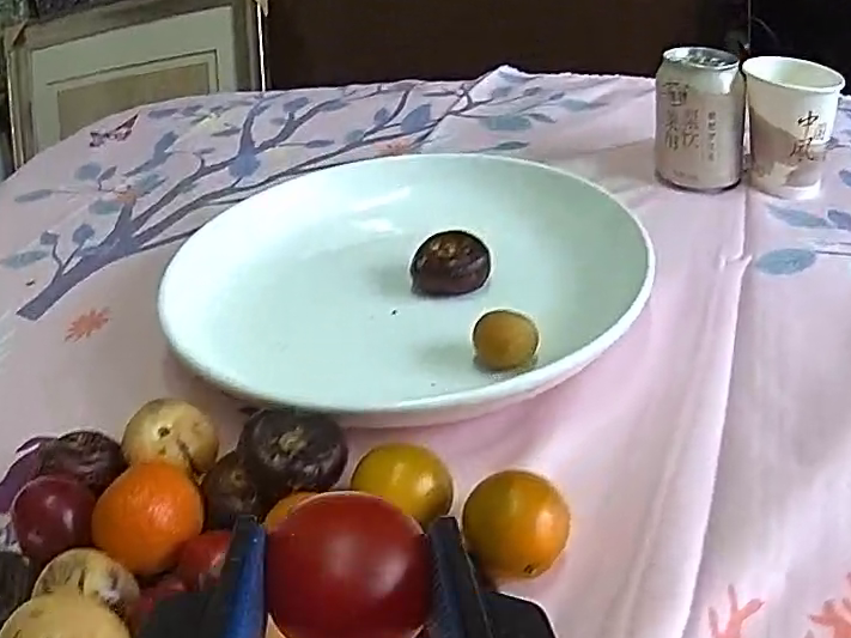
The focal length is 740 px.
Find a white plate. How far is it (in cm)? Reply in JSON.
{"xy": [287, 302], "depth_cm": 40.6}
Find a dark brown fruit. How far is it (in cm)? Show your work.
Location: (454, 265)
Opposite edges: (411, 263), (490, 263)
Apparent size = 490 - 411 = 79 px
Actual size ~ 4.1 cm
Distance from the camera = focal length * actual size / apparent size = 740 * 4.1 / 79 = 38.4 cm
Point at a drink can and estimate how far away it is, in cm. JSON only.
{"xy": [700, 80], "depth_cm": 41.7}
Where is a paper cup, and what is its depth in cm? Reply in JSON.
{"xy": [786, 91], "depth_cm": 38.4}
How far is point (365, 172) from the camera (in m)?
0.477
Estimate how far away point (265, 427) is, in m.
0.274
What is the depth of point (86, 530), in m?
0.268
